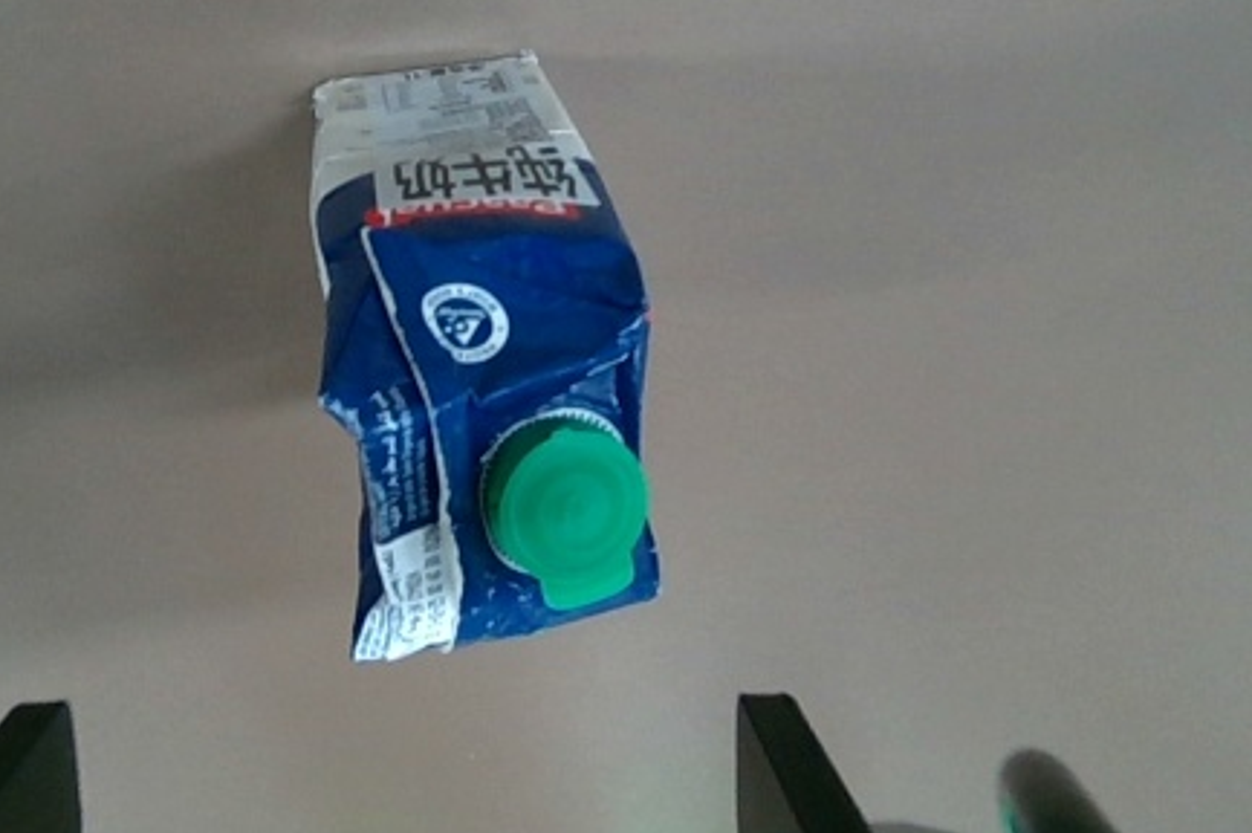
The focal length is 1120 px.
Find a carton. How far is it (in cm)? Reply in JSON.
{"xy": [475, 362], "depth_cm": 21.5}
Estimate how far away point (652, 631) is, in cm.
49.6
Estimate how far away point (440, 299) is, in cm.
22.3
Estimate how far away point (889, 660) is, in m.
0.520
